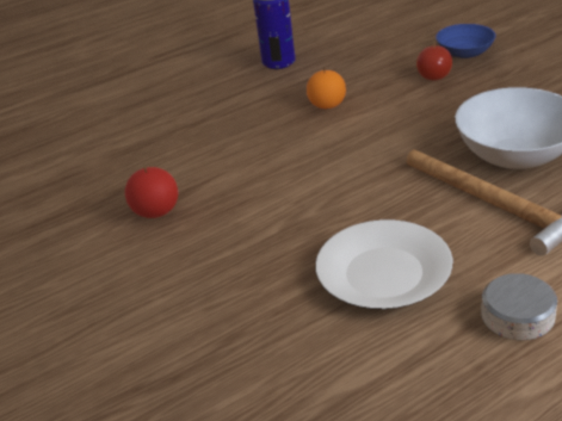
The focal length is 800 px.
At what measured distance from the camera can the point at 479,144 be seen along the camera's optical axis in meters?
1.130

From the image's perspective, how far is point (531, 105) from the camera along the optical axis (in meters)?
1.238

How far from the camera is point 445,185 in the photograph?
1161 mm

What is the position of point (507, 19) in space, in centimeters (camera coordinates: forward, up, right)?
(159.2, 38.1, 45.3)

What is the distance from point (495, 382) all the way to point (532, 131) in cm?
51.4

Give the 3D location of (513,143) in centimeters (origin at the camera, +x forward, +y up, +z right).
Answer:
(122.2, 10.3, 35.9)

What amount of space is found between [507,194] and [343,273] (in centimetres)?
26.0

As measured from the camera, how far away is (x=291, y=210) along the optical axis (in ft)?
3.790

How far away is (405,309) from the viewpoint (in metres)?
0.962

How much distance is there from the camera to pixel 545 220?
1.037m

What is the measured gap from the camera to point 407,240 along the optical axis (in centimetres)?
105.2

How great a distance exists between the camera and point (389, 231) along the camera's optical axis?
3.494 ft

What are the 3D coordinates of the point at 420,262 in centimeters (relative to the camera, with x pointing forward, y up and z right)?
(102.2, -6.8, 18.1)

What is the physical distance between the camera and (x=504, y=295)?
91.1 centimetres
